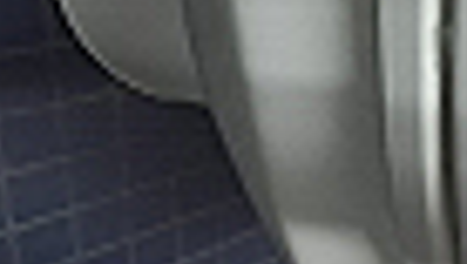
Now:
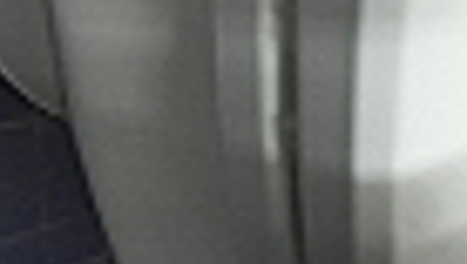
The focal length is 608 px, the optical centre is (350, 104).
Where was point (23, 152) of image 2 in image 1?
[106, 121]
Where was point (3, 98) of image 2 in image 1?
[88, 70]
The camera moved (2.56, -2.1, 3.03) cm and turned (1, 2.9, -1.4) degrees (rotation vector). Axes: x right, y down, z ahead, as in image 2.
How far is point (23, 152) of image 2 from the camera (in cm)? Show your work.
Same point in image 1: (106, 121)
Lens distortion: small
Without the rotation = (106, 121) rotated by (-1, -2.9, 1.4) degrees = (69, 126)
Shift in x = 69 - 23 = 46 px
Pixels from centre = 69 - 350 = -281 px
Depth = (focal length * move right - pixels from centre * move ahead) / shift = (608 * 2.56 - (-281) * 3.03) / 46 = (1556.48 - (-851.43)) / 46 = 2407.91 / 46 = 52.3 cm
